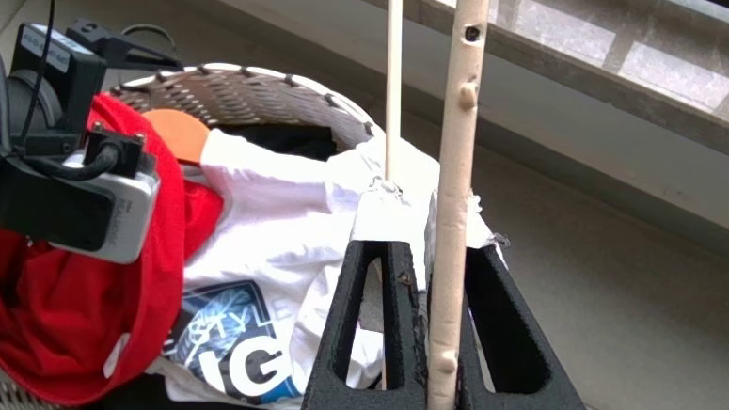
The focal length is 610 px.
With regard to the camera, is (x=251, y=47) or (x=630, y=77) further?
(x=251, y=47)

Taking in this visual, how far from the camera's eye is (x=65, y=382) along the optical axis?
405 mm

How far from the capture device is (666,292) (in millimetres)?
722

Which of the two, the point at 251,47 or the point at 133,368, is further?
the point at 251,47

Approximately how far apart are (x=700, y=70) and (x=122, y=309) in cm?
49.4

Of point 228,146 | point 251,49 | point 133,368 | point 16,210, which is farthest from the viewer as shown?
point 251,49

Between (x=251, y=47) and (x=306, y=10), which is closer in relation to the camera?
(x=306, y=10)

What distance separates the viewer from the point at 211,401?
1.412 ft

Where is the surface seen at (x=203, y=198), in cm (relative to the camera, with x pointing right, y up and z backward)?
(-12.2, 0.4, -46.7)

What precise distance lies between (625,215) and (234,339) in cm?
53.3

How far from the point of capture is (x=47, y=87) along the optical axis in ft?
1.009

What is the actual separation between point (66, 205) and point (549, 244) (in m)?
0.611

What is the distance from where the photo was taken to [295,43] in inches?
32.77

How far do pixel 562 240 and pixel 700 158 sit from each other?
0.712ft

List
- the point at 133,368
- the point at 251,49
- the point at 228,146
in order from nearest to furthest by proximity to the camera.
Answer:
the point at 133,368 < the point at 228,146 < the point at 251,49

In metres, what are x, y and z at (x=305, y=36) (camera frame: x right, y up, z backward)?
(-0.075, 0.215, -0.789)

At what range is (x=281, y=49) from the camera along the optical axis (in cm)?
87.5

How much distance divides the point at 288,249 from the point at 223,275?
0.051 m

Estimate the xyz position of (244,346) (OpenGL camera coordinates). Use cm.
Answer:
(-8.6, -10.1, -43.2)

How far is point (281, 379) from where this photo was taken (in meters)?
0.412

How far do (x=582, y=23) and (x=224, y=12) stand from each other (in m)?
0.526

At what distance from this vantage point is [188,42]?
0.928m

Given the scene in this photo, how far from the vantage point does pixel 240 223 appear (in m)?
0.470
